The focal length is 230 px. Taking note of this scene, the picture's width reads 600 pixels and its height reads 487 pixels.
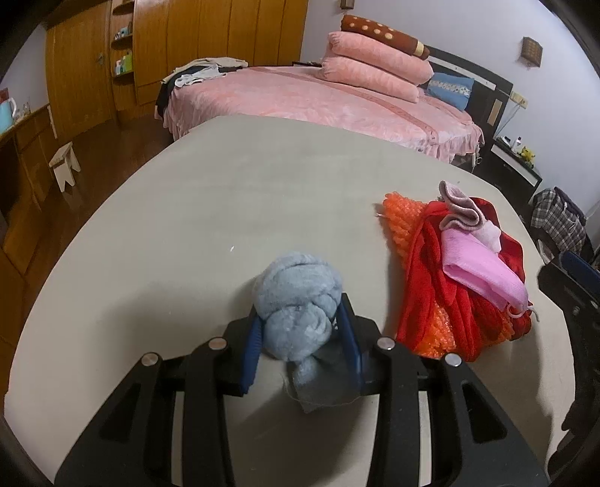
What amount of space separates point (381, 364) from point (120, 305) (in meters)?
0.159

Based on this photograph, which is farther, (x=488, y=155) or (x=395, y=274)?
(x=488, y=155)

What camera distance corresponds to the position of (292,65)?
7.815 feet

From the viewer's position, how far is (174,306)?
0.412 ft

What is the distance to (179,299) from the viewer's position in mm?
129

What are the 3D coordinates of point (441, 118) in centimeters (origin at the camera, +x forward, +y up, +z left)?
(100.2, 73.9, -80.9)

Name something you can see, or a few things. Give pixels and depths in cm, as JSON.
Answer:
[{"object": "table", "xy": [225, 187], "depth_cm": 20.8}, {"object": "orange knit", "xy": [401, 217], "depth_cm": 18.1}]

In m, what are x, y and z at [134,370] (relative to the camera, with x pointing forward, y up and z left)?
(0.054, -0.042, 0.057)

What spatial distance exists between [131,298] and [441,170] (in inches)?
16.53

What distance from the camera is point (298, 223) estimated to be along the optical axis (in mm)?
186

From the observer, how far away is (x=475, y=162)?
127.3cm

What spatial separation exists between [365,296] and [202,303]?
105 millimetres

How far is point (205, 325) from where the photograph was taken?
0.122 metres

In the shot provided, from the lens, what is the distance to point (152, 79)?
167.6 centimetres

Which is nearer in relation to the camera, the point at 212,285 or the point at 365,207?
the point at 212,285

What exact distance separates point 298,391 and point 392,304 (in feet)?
0.284

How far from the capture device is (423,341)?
10.9cm

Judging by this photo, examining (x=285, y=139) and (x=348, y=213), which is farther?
(x=285, y=139)
